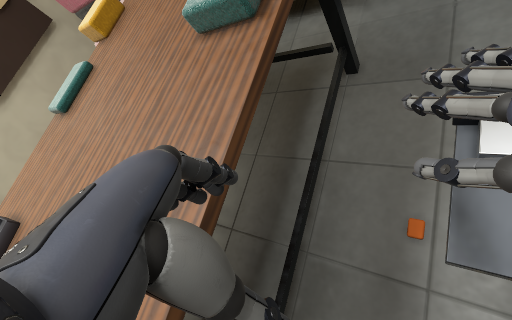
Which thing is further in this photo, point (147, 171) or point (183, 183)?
point (183, 183)

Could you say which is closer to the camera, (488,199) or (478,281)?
(488,199)

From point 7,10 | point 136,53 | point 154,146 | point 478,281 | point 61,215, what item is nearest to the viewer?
point 61,215

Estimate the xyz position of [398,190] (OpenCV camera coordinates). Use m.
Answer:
(0.654, 0.140, 1.172)

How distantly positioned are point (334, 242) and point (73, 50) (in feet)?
16.211

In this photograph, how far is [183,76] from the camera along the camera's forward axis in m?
0.856

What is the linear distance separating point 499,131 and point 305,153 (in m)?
1.212

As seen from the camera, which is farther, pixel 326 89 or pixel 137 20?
pixel 326 89

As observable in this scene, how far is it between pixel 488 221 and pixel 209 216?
0.464 meters

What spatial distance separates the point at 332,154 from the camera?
55.88 inches

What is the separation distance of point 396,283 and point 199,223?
92.0cm

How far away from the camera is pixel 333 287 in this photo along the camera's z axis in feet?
3.767

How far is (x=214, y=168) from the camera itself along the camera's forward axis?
0.584ft

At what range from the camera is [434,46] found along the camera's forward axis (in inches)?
53.84

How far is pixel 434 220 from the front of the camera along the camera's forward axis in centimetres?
105.6

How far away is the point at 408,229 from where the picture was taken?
1.066 metres

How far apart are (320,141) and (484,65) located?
105.8 cm

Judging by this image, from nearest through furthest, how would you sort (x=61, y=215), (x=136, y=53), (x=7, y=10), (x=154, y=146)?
(x=61, y=215) < (x=154, y=146) < (x=136, y=53) < (x=7, y=10)

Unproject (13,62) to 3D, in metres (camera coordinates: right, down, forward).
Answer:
(-3.338, -1.342, 3.519)

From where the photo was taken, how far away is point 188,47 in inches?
36.46

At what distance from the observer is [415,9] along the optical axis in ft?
5.006

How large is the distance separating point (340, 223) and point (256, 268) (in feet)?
1.674

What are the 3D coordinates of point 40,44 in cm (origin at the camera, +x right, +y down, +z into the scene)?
(-321.3, -172.2, 381.2)
